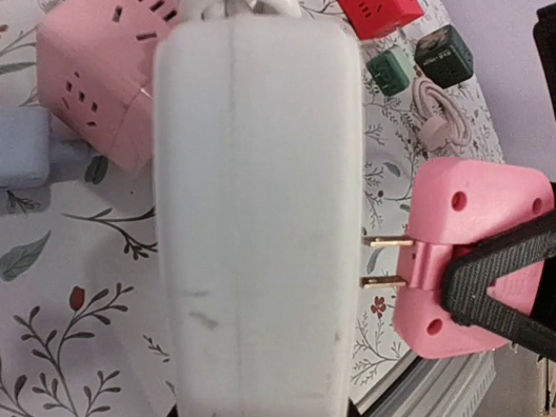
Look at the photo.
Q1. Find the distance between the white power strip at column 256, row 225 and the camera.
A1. Approximately 1.9 in

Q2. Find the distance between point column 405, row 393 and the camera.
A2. Approximately 11.0 in

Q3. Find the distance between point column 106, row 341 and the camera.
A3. Approximately 6.0 in

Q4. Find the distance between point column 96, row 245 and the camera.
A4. Approximately 6.2 in

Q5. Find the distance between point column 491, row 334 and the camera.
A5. Approximately 4.2 in

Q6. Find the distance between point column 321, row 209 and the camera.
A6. Approximately 1.9 in

